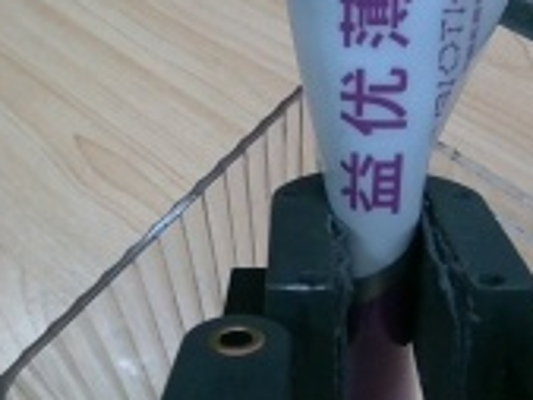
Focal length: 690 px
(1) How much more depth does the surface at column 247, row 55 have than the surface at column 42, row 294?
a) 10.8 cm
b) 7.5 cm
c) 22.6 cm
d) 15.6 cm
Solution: b) 7.5 cm
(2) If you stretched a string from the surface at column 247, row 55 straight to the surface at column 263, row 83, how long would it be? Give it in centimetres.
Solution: 2.0 cm
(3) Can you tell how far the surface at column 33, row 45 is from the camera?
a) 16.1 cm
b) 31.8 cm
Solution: b) 31.8 cm
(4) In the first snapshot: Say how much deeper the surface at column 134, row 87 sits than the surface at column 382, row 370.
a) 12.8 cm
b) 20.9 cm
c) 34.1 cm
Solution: b) 20.9 cm
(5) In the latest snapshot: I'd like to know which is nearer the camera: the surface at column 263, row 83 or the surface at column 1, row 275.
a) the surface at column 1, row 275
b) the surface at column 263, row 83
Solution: a) the surface at column 1, row 275
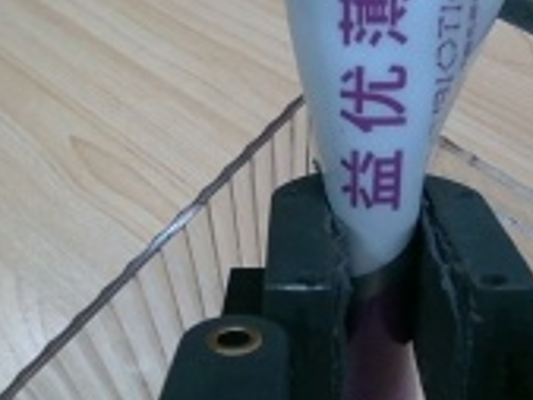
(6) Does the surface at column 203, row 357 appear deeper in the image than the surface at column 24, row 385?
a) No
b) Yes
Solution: a) No
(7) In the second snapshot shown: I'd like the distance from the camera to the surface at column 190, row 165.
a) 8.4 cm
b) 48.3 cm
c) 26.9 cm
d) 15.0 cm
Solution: c) 26.9 cm
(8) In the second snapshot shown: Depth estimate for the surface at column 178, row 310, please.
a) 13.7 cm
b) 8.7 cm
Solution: a) 13.7 cm
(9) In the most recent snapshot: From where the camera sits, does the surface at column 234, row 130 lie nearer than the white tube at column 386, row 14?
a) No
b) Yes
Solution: a) No
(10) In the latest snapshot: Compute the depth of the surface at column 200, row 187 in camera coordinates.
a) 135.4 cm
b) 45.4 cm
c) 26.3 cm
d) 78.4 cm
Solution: c) 26.3 cm
